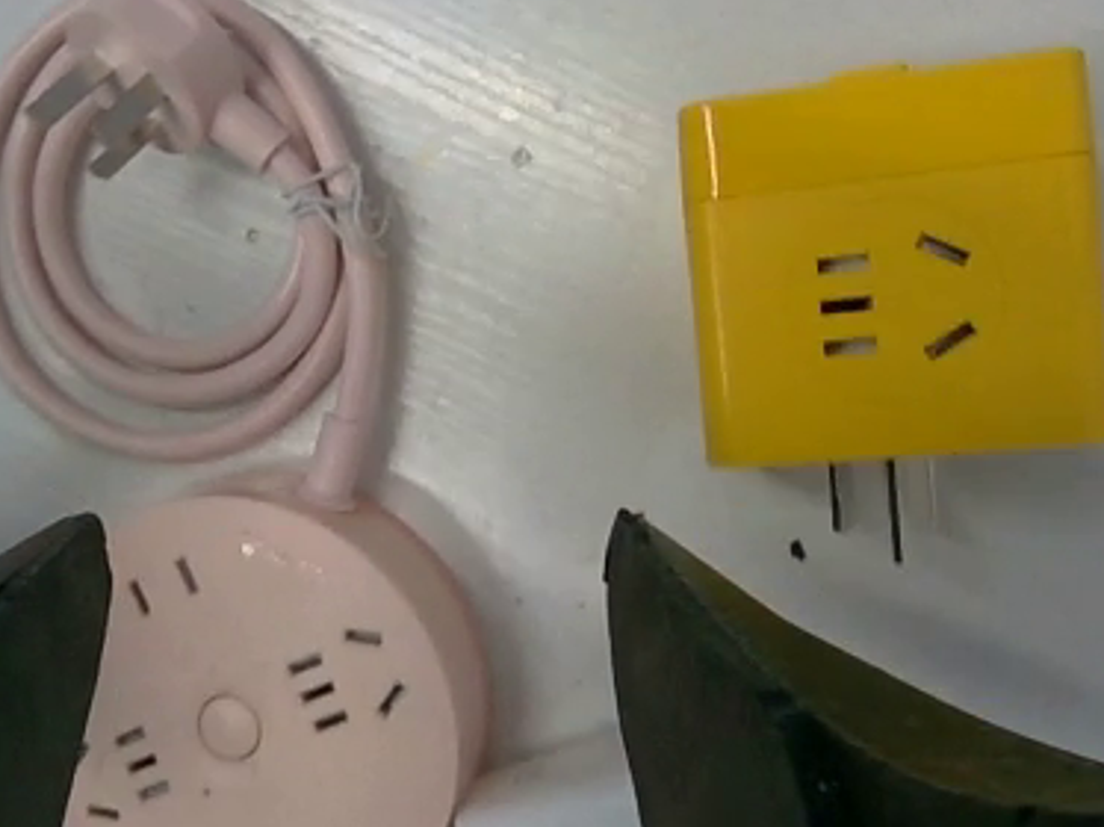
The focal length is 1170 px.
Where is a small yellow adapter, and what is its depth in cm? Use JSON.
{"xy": [895, 231], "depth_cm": 17.3}
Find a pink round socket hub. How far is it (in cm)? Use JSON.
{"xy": [287, 731], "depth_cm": 24.1}
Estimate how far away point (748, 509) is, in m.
0.239
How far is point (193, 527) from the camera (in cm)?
24.4
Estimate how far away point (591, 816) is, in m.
0.223
